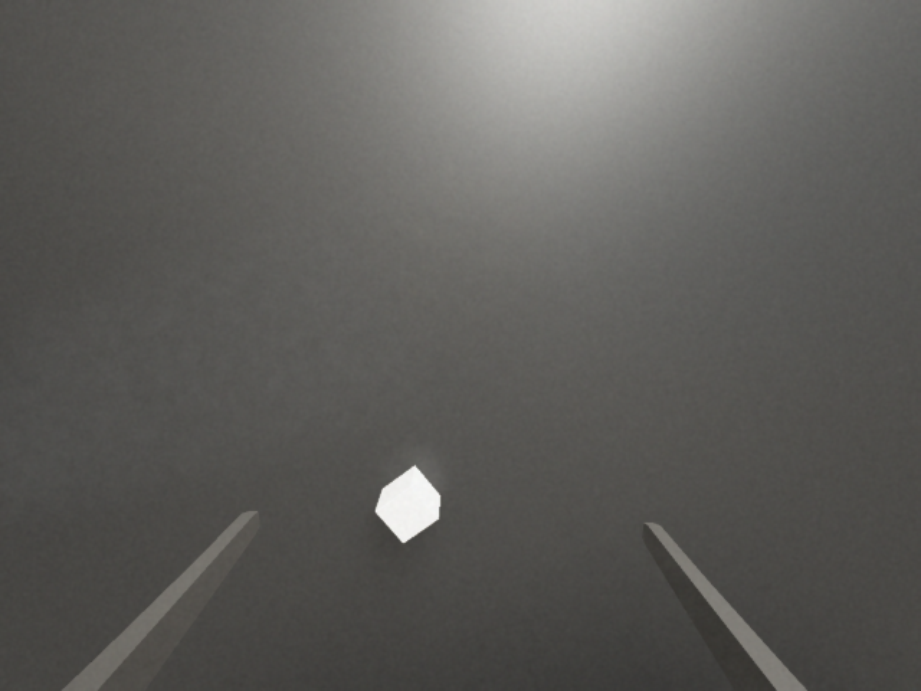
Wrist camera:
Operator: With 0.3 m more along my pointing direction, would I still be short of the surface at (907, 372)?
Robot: Nope.
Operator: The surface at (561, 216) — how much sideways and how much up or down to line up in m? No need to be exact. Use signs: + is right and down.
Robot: 0.06, -0.08
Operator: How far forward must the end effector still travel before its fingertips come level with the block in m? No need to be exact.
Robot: 0.12
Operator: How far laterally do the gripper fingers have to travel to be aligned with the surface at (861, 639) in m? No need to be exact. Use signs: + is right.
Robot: 0.26
